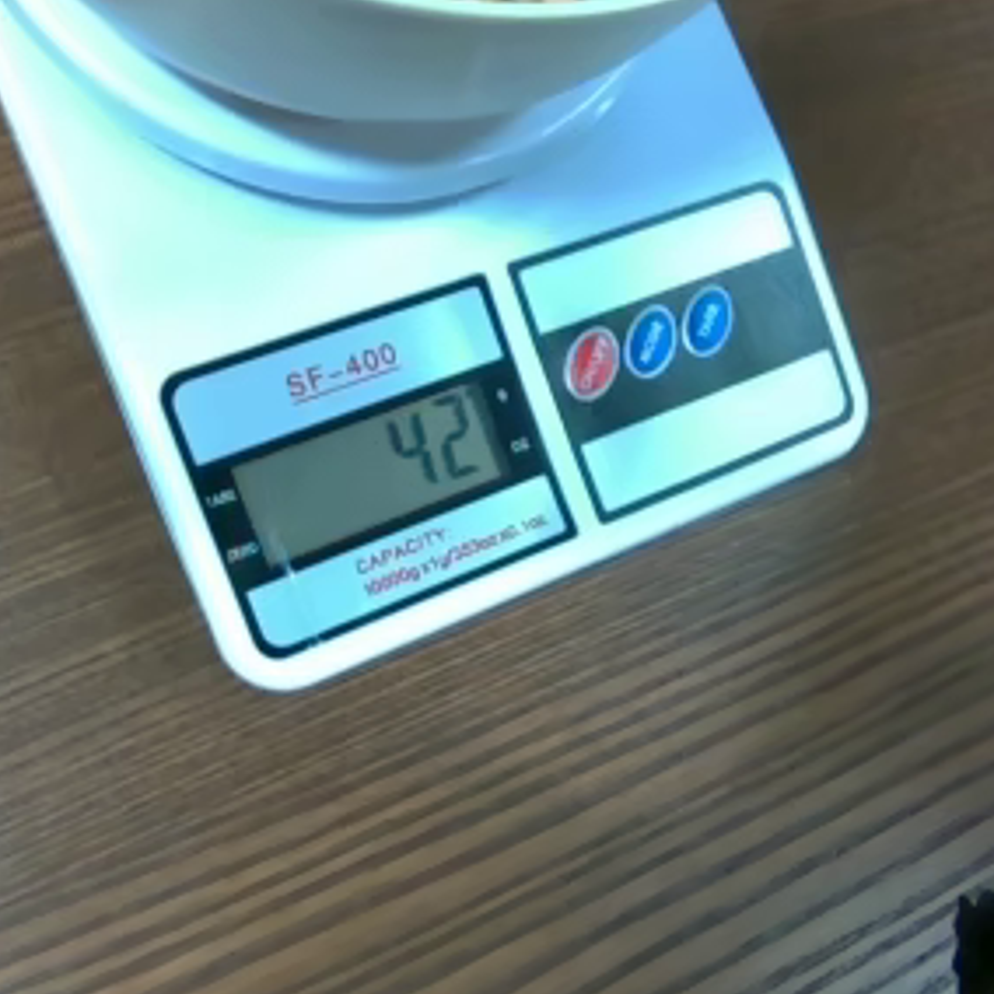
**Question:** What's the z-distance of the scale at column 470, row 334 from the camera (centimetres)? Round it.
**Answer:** Close to 22 centimetres.

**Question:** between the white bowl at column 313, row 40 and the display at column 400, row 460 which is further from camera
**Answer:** The display, I'd say.

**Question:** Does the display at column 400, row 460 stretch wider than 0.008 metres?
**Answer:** yes

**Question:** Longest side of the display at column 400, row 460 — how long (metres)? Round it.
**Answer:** I make the display at column 400, row 460 about 0.05 metres.

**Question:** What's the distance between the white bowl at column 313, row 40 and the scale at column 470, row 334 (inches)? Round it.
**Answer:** My estimate is 3 inches.

